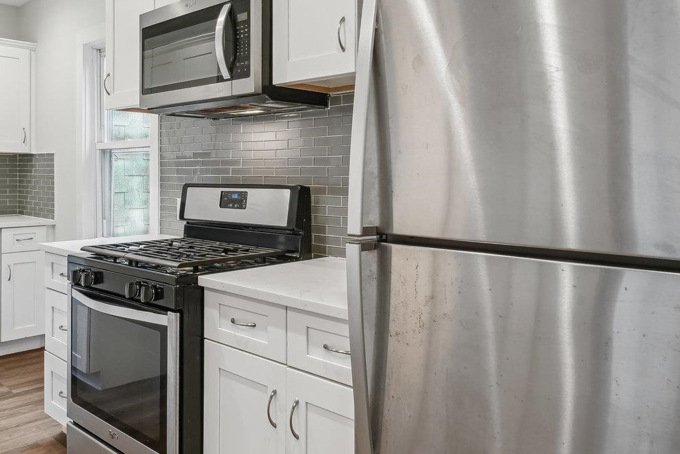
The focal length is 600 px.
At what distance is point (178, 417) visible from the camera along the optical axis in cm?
199

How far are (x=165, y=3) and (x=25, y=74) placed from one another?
2365mm

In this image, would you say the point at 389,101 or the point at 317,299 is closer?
the point at 389,101

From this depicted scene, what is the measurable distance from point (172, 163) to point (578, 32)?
2505 mm

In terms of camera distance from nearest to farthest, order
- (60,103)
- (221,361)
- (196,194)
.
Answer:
(221,361) < (196,194) < (60,103)

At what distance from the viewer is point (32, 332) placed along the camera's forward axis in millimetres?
4241

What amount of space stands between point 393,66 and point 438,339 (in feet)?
1.77

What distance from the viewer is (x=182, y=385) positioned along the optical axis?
1.99 meters

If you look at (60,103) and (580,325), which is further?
(60,103)

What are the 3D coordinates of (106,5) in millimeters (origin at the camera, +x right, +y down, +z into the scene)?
(-1196, -1133, 2921)

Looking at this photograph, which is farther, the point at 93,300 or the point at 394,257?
the point at 93,300

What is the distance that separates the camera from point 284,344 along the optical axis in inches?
69.5

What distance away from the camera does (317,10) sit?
205 cm

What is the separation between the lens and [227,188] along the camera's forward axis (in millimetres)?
2720

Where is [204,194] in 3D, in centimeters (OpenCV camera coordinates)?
(-65, -16, 283)

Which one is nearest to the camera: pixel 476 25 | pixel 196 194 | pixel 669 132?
pixel 669 132

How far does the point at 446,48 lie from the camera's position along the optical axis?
3.74ft

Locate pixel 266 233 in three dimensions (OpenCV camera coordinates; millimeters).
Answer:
(-319, 26, 2536)

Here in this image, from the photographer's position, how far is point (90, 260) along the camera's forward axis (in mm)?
2349

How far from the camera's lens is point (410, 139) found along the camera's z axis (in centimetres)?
120

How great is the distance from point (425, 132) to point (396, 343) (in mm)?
425

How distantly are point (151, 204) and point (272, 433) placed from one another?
1843 millimetres

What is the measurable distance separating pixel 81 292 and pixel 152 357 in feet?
1.90
